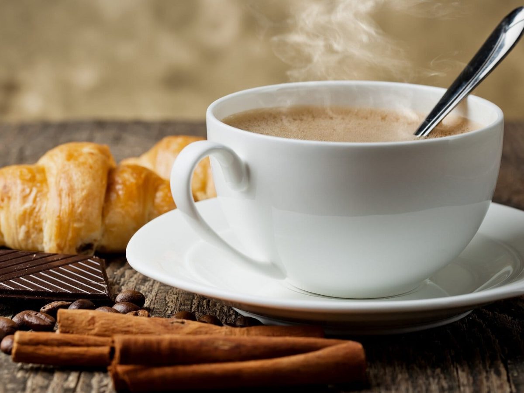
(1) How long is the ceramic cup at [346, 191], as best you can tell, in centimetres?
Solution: around 10.1 cm
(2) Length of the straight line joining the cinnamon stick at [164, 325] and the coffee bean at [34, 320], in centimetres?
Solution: About 4.7 cm apart.
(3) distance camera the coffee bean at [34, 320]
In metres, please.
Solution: Estimated at 0.325 m.
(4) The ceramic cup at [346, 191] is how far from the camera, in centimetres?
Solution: It's roughly 30.6 cm from the lens.
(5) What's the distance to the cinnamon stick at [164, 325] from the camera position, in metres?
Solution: Its depth is about 0.308 m.
